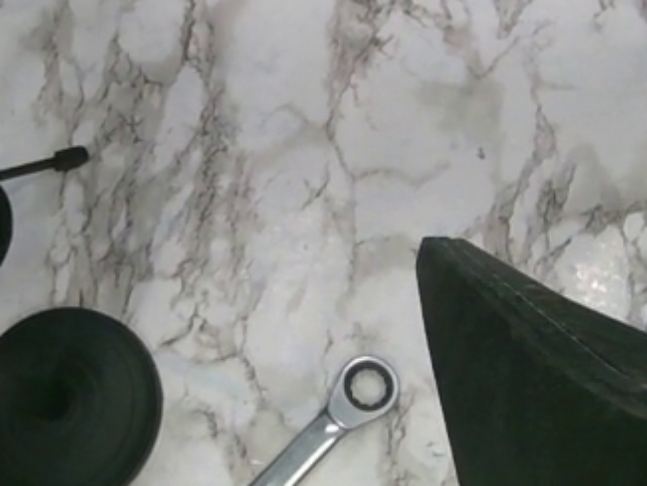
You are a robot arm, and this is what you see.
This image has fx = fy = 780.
The z-distance from the camera to the spot at (221, 88) is 489 mm.
The spot at (261, 379) lies at roughly 440 mm from the camera.
Between the spot at (327, 30) and the spot at (347, 431), the one closer to the camera is the spot at (347, 431).
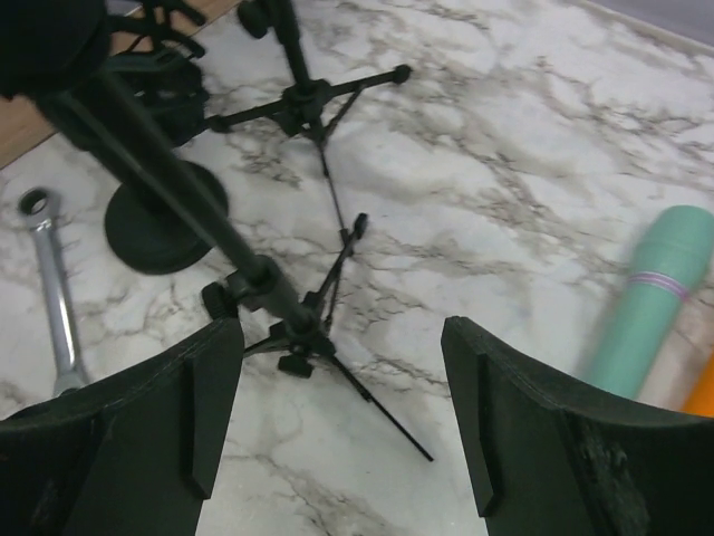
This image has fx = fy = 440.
The z-distance from the camera to the spot at (15, 237) is 403 mm.
The spot at (209, 332) lies at roughly 126 mm from the camera.
Between the spot at (575, 307) and the spot at (95, 56), the one closer to the camera is the spot at (95, 56).
